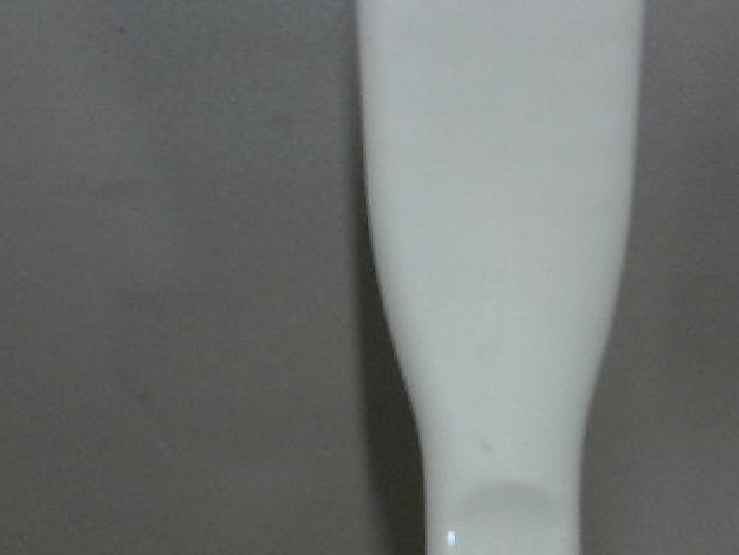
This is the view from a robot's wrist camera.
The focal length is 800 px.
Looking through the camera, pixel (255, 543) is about 23 centimetres away.
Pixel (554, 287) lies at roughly 14 centimetres from the camera.
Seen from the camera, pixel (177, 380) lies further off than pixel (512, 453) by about 9 centimetres.
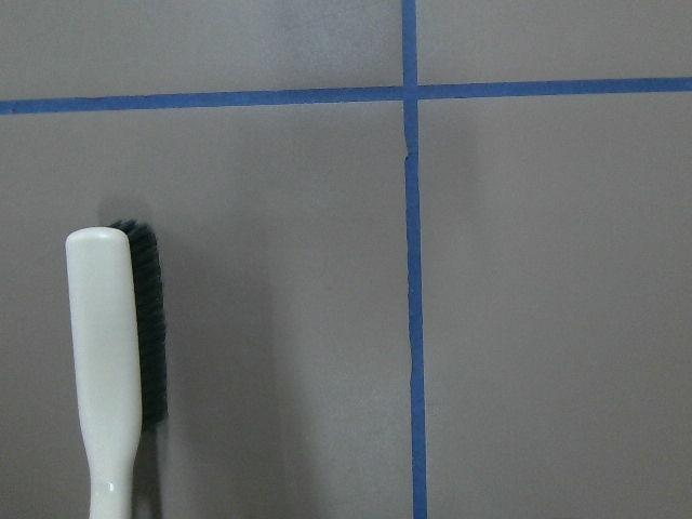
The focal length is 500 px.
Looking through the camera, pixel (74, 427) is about 37 centimetres away.
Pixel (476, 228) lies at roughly 36 centimetres from the camera.
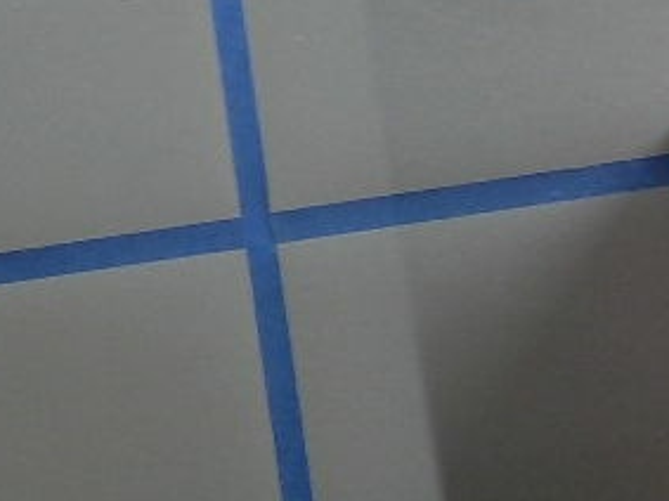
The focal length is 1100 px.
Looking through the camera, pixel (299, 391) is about 35 centimetres away.
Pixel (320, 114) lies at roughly 35 centimetres from the camera.
